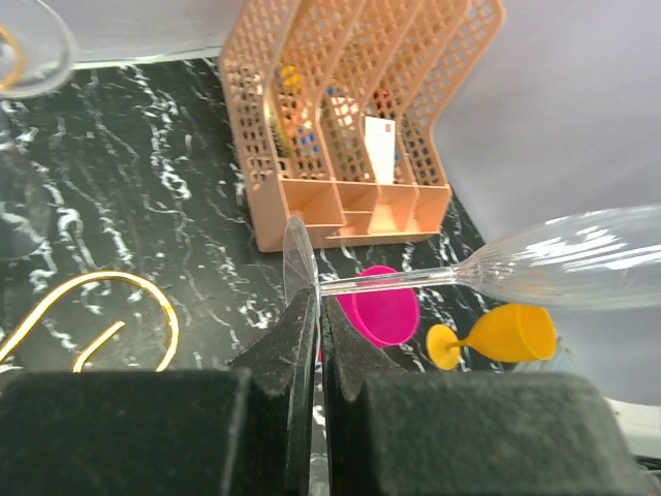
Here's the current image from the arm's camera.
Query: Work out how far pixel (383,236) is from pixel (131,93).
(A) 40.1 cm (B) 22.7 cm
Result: A
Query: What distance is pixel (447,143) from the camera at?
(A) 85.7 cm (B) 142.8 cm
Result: A
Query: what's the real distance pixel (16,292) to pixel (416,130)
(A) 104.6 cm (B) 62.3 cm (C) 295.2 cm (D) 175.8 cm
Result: B
